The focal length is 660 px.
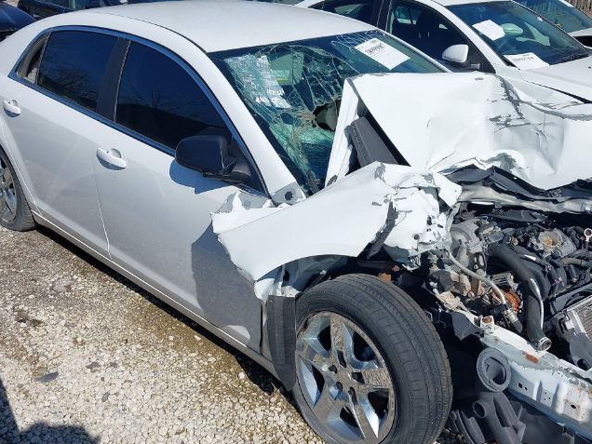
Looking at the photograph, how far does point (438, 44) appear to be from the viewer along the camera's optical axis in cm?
608

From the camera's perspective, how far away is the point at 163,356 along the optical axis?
11.9 feet

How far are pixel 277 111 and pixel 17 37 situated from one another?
2449 mm

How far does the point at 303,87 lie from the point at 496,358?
164cm

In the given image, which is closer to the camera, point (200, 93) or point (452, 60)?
point (200, 93)

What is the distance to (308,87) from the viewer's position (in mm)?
3330

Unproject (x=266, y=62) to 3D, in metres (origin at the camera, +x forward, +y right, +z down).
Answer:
(3.31, -0.15, -0.81)

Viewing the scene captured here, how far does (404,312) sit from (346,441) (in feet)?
2.41

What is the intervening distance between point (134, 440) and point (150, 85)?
1.76 meters

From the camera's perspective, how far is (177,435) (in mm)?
3126

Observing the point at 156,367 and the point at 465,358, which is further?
the point at 156,367

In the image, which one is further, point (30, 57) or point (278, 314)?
point (30, 57)

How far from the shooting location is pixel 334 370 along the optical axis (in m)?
2.85

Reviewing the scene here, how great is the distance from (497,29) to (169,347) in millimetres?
4328

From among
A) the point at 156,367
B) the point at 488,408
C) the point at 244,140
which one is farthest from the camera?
the point at 156,367

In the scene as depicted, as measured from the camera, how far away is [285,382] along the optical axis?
2.98 m

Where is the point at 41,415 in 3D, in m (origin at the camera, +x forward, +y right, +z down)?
(3.24, -1.23, 0.93)

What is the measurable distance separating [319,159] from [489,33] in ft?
12.0

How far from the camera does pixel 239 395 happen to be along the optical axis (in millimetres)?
3366

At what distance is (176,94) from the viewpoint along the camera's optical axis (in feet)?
10.8

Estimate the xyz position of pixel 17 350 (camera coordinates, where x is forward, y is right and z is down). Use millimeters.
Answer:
(3703, -1540, 709)

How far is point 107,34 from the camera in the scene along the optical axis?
375 cm

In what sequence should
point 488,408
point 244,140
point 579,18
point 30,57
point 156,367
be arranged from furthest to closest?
point 579,18 > point 30,57 > point 156,367 > point 244,140 > point 488,408
